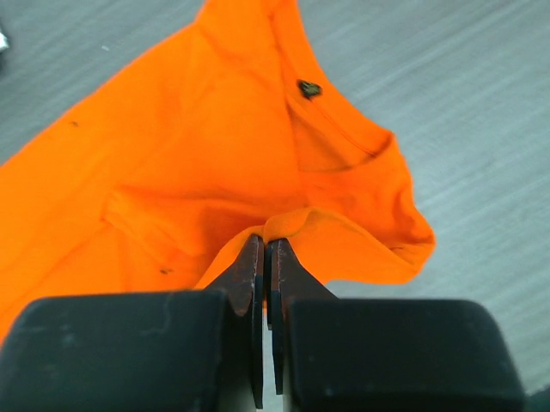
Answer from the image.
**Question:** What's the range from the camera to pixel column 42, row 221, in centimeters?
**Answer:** 29.8 centimeters

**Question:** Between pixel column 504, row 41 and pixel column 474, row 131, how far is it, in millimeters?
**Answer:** 75 millimeters

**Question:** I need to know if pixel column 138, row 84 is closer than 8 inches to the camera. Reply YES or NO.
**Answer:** NO

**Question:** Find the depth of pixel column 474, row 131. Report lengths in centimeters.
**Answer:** 27.2 centimeters

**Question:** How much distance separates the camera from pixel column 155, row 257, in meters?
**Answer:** 0.287 meters

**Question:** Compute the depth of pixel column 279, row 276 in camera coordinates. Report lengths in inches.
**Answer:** 3.8 inches

